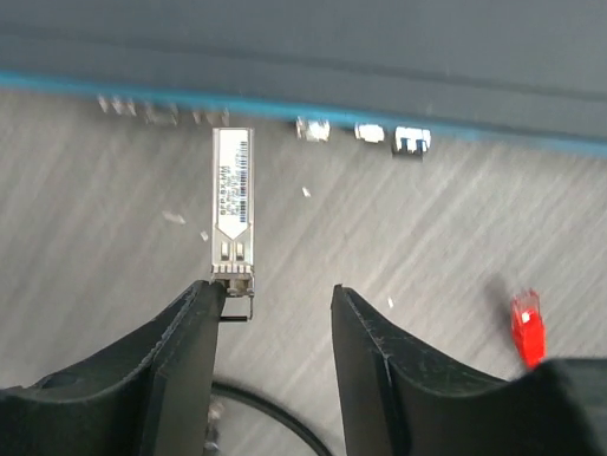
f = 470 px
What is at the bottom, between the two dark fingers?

It is a piece of black cable.

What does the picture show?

Black gripper fingers are over a greyish wood-grain surface with a labelled silver module, a red-tipped item, a black cable and a dark panel with a blue edge.

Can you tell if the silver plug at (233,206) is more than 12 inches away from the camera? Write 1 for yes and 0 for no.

0

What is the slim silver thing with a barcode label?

It looks like an SFP transceiver module.

